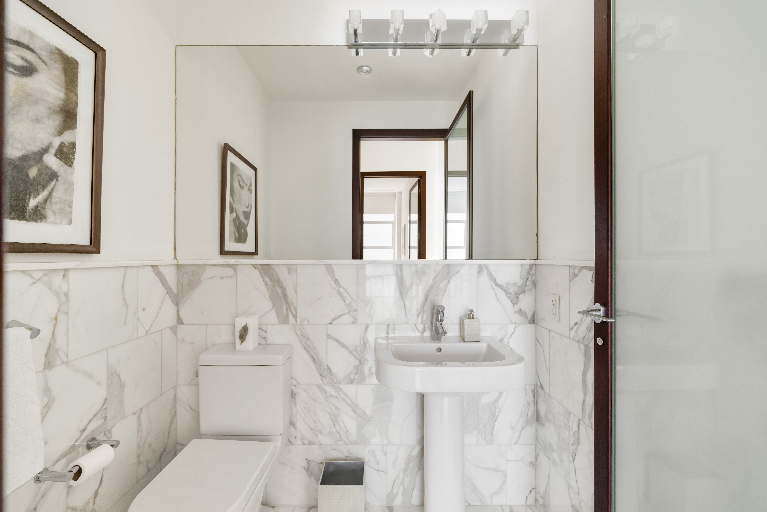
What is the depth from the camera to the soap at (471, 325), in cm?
144.7
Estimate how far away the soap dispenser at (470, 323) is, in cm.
144.7
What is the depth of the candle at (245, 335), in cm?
143.2
